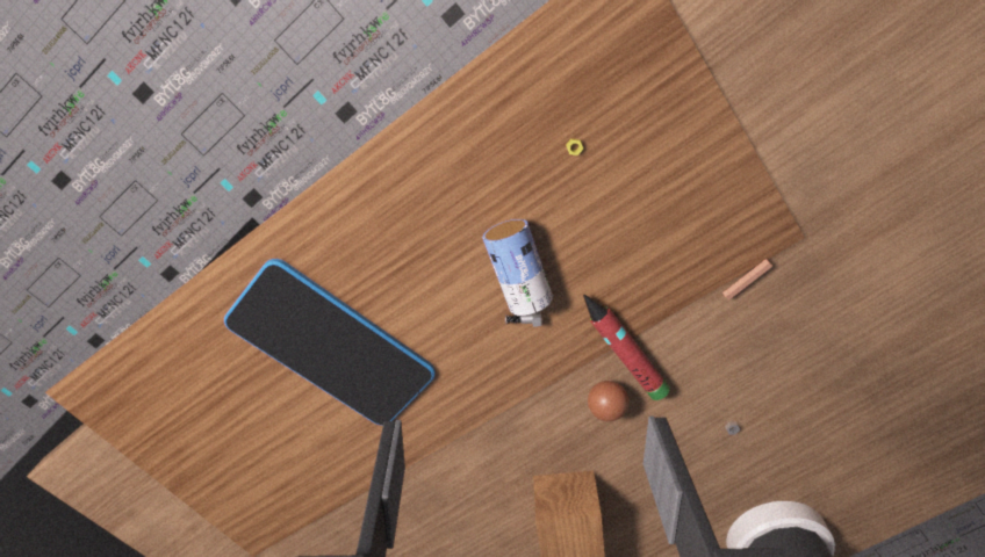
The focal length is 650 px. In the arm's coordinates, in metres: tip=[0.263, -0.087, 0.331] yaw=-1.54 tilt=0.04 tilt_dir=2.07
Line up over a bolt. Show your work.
Bolt: pixel (526, 319)
Spot straight below the gripper: (512, 138)
Offset right in the picture ≈ 0.013 m
Offset up in the picture ≈ -0.135 m
Picture right, in the arm's axes = (cos(yaw), sin(yaw)) = (cos(-1.54), sin(-1.54)) = (0.031, -1.000)
Picture up, in the arm's axes = (-sin(yaw), cos(yaw)) = (1.000, 0.031)
Move = offset right · picture right + offset up · picture up = 0.013 · (0.031, -1.000) + (-0.135) · (1.000, 0.031) = (-0.135, -0.017) m
Goal = tip + move = (0.263, -0.087) + (-0.135, -0.017) = (0.128, -0.104) m
Distance to move = √((-0.135)² + (-0.017)²) = 0.136 m
Lined up already (within 0.02 m)? 0.136 ≥ 0.02, so no
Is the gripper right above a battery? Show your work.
Battery: pixel (518, 267)
Spot straight below the gripper: (512, 138)
Offset right in the picture ≈ 0.006 m
Offset up in the picture ≈ -0.081 m
Picture right, in the arm's axes = (cos(yaw), sin(yaw)) = (cos(-1.54), sin(-1.54)) = (0.031, -1.000)
Picture up, in the arm's axes = (-sin(yaw), cos(yaw)) = (1.000, 0.031)
Move = offset right · picture right + offset up · picture up = 0.006 · (0.031, -1.000) + (-0.081) · (1.000, 0.031) = (-0.081, -0.009) m
Goal = tip + move = (0.263, -0.087) + (-0.081, -0.009) = (0.182, -0.096) m
Distance to move = √((-0.081)² + (-0.009)²) = 0.081 m
Lined up (within 0.02 m)? 0.081 ≥ 0.02, so no
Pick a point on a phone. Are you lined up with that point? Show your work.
Phone: pixel (328, 342)
Spot straight below the gripper: (512, 138)
Offset right in the picture ≈ -0.142 m
Offset up in the picture ≈ -0.159 m
Picture right, in the arm's axes = (cos(yaw), sin(yaw)) = (cos(-1.54), sin(-1.54)) = (0.031, -1.000)
Picture up, in the arm's axes = (-sin(yaw), cos(yaw)) = (1.000, 0.031)
Move = offset right · picture right + offset up · picture up = -0.142 · (0.031, -1.000) + (-0.159) · (1.000, 0.031) = (-0.163, 0.137) m
Goal = tip + move = (0.263, -0.087) + (-0.163, 0.137) = (0.100, 0.050) m
Distance to move = √((-0.163)² + 0.137²) = 0.213 m
Lined up (within 0.02 m)? 0.213 ≥ 0.02, so no
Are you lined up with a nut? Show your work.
Nut: pixel (576, 151)
Spot straight below the gripper: (512, 138)
Offset right in the picture ≈ 0.044 m
Offset up in the picture ≈ -0.007 m
Picture right, in the arm's axes = (cos(yaw), sin(yaw)) = (cos(-1.54), sin(-1.54)) = (0.031, -1.000)
Picture up, in the arm's axes = (-sin(yaw), cos(yaw)) = (1.000, 0.031)
Move = offset right · picture right + offset up · picture up = 0.044 · (0.031, -1.000) + (-0.007) · (1.000, 0.031) = (-0.006, -0.044) m
Goal = tip + move = (0.263, -0.087) + (-0.006, -0.044) = (0.257, -0.131) m
Distance to move = √((-0.006)² + (-0.044)²) = 0.044 m
Lined up (within 0.02 m)? 0.044 ≥ 0.02, so no
